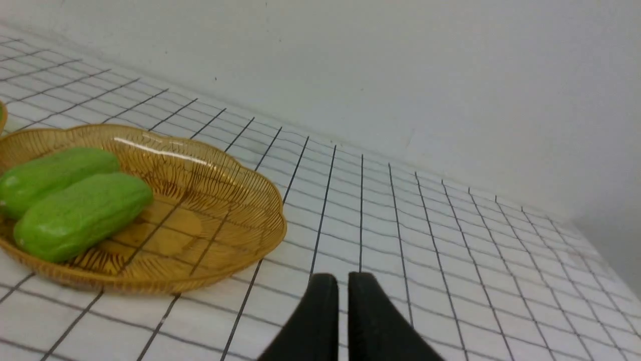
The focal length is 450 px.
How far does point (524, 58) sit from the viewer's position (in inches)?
27.44

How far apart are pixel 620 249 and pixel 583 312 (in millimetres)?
373

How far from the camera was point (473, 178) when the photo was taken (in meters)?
0.80

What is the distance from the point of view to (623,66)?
2.239ft

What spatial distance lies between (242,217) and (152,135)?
13.2 cm

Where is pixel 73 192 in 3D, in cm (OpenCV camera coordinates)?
(-19.1, 0.3, 33.9)

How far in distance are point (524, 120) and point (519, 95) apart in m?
0.04

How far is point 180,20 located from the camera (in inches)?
28.72

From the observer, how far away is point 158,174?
19.07 inches

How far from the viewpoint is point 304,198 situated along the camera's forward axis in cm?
56.5

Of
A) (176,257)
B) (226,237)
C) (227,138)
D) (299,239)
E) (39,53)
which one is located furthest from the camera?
(39,53)

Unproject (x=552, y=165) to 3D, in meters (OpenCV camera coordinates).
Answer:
(0.373, -0.040, 0.770)

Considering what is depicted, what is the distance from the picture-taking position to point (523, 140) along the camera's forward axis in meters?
0.76

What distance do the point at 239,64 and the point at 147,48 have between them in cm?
15.4

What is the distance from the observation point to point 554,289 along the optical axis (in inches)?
22.37

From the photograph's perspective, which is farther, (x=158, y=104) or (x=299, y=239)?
(x=158, y=104)

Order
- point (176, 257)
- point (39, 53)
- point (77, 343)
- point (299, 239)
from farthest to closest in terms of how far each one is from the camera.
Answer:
1. point (39, 53)
2. point (299, 239)
3. point (176, 257)
4. point (77, 343)

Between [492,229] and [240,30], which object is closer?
[492,229]

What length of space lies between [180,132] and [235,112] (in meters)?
0.16

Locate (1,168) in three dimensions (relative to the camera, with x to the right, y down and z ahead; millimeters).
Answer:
(-272, -17, 377)

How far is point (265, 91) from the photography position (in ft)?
2.52

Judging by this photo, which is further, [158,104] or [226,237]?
[158,104]

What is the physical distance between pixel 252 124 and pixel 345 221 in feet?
0.91
